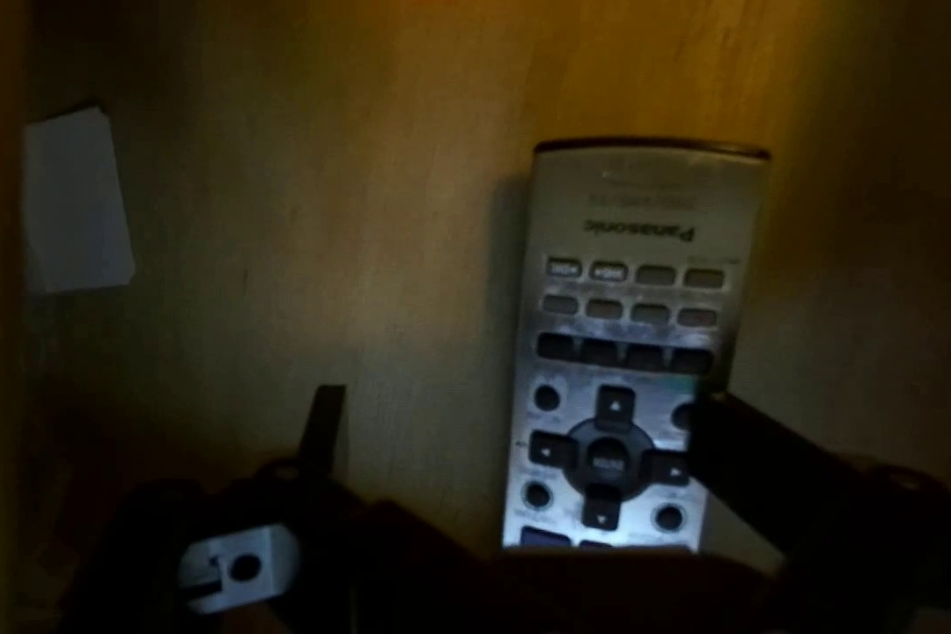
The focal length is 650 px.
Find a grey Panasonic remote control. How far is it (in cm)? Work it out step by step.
Location: (642, 203)
Endpoints: (517, 336), (730, 356)
Apparent size = sqrt((730 - 517)^2 + (356 - 336)^2) = 214 px
True size ≈ 4.8 cm
Depth = focal length * true size / apparent size = 650 * 4.8 / 214 = 14.6 cm
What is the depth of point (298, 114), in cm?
19.6
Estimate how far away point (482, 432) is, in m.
0.195
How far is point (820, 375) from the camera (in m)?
0.162
